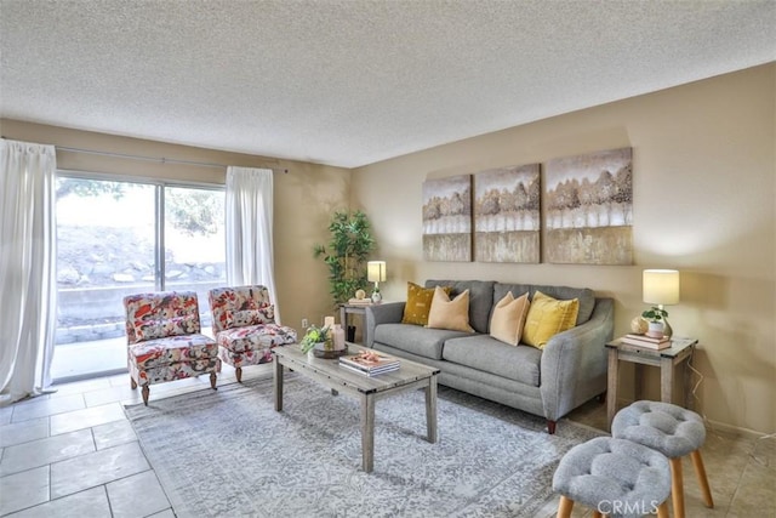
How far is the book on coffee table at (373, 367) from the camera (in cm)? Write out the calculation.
Endpoints: (339, 364), (400, 366)
True span ≈ 40.2 cm
Apparent span = √((400 - 339)² + (366 - 364)²) = 61 px
Focal length ≈ 410 px
Depth = focal length · true span / apparent span = 410 · 40.2 / 61 = 270.2 cm
